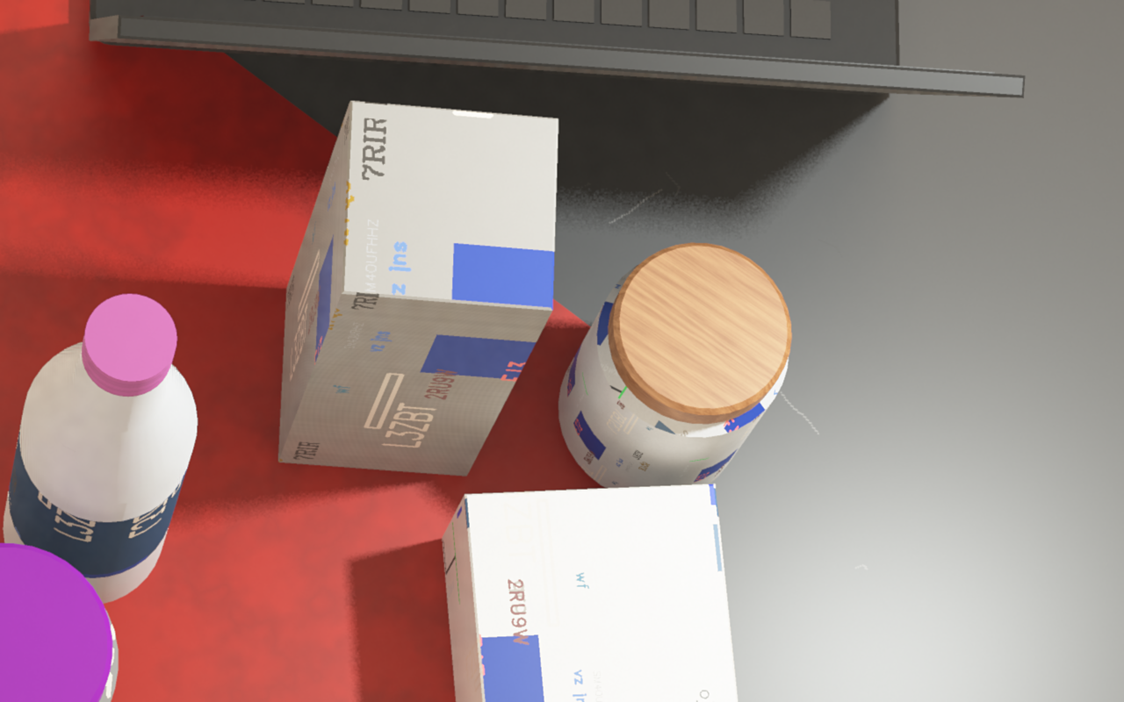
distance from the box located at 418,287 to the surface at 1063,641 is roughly 1.1ft
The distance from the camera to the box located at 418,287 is 5.0ft.
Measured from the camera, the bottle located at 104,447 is 5.0ft away.
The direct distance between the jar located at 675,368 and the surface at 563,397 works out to 0.3ft.
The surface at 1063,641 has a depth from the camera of 5.8ft.
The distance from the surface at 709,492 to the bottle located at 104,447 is 0.8ft.
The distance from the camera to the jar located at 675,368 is 5.4ft.
